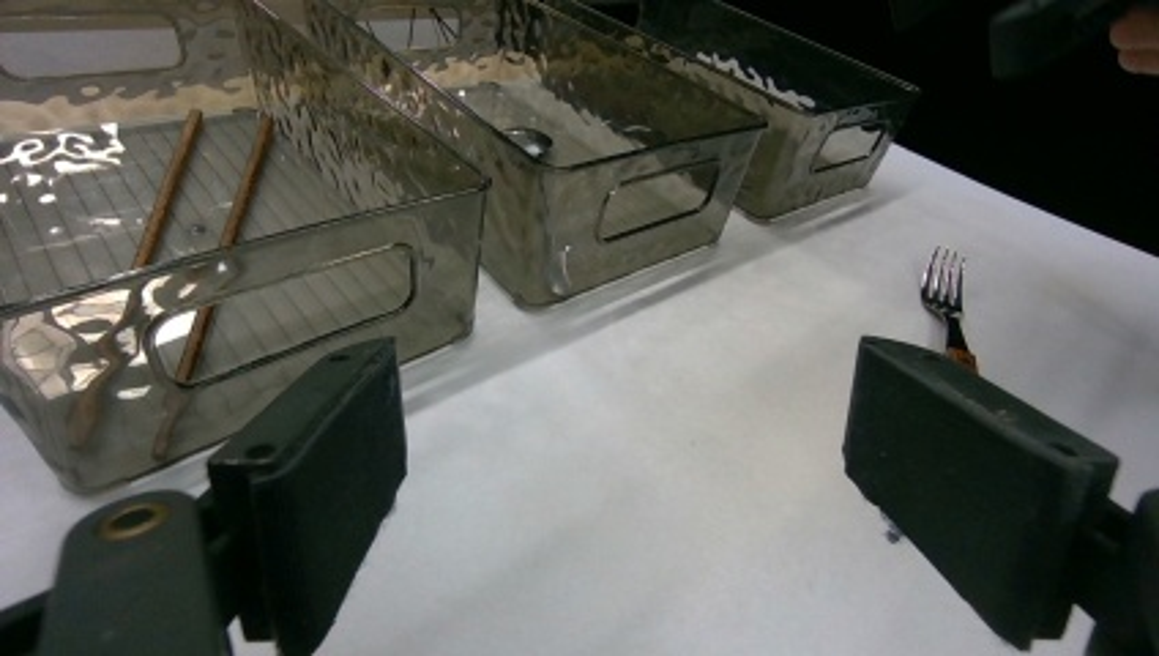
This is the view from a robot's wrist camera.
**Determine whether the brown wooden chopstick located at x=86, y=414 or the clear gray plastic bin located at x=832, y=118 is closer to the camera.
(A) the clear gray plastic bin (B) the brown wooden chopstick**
(B) the brown wooden chopstick

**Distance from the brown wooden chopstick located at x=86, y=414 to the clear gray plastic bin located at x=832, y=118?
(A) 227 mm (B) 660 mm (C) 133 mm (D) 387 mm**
(D) 387 mm

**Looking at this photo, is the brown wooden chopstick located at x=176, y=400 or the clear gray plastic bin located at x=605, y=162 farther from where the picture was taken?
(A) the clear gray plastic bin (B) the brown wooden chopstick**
(A) the clear gray plastic bin

